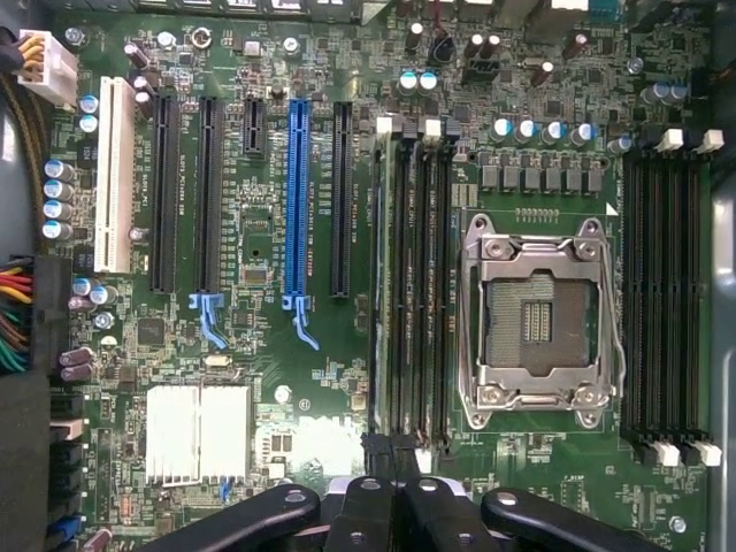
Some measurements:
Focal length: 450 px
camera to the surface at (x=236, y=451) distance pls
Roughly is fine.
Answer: ~20 centimetres
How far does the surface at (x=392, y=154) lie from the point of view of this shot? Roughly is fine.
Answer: ~22 centimetres
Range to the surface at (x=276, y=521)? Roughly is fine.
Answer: ~8 centimetres
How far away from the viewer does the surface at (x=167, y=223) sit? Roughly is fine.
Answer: ~21 centimetres
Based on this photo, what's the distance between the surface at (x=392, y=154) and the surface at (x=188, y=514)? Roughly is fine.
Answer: ~19 centimetres
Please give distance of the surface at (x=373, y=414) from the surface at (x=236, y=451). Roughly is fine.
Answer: ~6 centimetres
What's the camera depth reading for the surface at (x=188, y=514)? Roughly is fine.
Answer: ~21 centimetres
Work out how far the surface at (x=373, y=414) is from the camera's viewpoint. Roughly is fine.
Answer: ~21 centimetres
